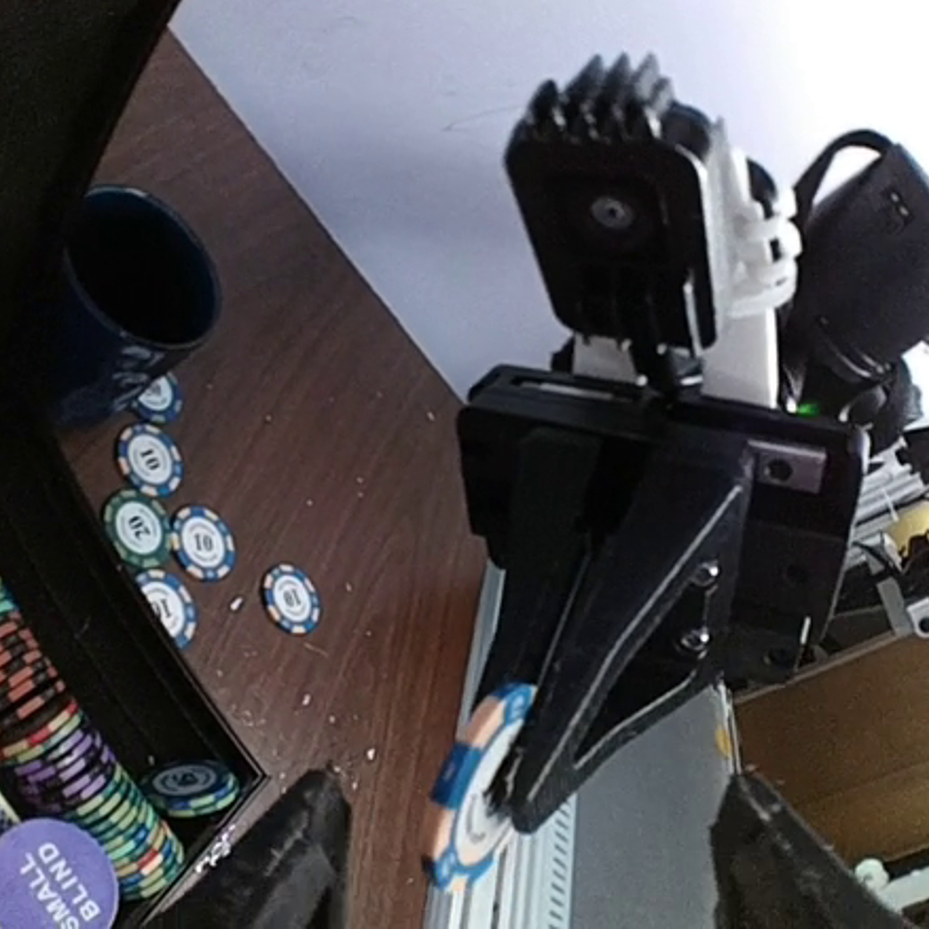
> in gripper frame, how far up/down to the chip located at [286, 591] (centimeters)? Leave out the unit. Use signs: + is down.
15
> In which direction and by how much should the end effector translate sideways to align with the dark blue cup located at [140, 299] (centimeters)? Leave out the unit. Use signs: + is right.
-20
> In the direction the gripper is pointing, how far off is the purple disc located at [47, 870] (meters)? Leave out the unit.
0.03
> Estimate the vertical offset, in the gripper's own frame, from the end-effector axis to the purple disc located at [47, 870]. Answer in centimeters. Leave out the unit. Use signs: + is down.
11
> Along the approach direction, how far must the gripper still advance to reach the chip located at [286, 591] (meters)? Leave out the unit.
0.25
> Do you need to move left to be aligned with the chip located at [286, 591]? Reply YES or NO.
YES
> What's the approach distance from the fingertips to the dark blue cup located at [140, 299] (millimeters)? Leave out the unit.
257
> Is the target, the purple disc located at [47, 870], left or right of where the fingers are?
left
